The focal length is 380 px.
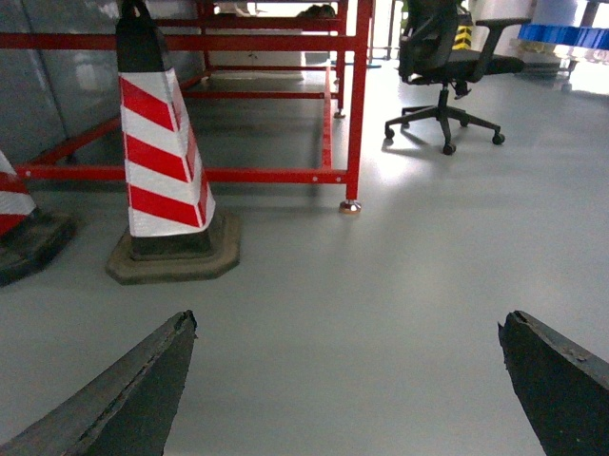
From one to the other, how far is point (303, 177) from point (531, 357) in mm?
1255

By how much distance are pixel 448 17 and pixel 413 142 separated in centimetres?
60.7

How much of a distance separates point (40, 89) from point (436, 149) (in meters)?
1.851

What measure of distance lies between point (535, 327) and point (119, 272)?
1.098 metres

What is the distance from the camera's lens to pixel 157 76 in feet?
2.911

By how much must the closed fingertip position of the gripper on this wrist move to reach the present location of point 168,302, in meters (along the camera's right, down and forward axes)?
(-0.372, 0.146, 0.861)

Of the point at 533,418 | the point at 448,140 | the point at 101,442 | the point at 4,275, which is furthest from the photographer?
the point at 448,140

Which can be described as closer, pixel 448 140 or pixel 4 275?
pixel 4 275

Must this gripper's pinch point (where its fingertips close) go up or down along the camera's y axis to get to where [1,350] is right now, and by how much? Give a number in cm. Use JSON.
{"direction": "down", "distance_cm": 22.8}

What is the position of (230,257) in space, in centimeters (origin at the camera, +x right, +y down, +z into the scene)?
(-23.1, 6.2, 108.4)

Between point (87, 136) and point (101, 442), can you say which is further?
point (87, 136)

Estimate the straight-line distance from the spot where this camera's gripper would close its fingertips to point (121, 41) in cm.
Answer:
98.6

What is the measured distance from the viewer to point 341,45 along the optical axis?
3.533 feet

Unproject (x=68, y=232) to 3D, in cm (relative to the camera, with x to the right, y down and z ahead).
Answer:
(-77.2, -1.2, 120.1)

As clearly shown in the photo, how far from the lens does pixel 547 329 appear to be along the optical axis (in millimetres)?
85

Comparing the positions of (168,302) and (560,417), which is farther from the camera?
(168,302)

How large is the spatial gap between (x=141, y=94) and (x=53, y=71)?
45.19 inches

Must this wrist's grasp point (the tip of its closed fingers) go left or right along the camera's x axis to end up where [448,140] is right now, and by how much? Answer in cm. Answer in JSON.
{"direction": "right", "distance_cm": 67.7}

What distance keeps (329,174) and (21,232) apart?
3.119 ft

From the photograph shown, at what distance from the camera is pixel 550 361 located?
3.14 inches

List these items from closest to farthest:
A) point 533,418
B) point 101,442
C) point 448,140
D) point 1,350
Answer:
point 101,442, point 533,418, point 1,350, point 448,140

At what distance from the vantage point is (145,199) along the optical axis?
0.996m

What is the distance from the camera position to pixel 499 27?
1692 millimetres

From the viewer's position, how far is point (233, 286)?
1.015 metres

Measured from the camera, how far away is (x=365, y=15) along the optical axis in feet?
3.411

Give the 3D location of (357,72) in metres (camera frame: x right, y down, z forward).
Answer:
(0.136, -0.493, 1.140)

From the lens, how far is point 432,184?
1600 millimetres
